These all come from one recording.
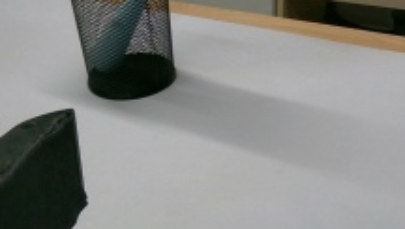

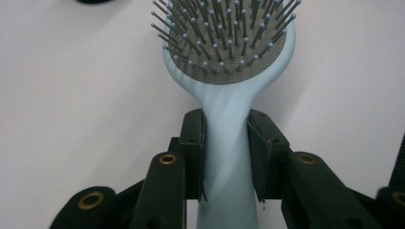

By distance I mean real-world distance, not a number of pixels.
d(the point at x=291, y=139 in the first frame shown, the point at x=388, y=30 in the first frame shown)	68.2 inches
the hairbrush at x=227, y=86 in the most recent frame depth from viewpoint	3.6 inches
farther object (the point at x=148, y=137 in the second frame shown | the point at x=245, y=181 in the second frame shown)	The point at x=148, y=137 in the second frame shown
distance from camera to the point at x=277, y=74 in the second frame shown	3.7 inches
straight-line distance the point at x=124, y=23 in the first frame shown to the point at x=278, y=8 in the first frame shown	52.3 inches
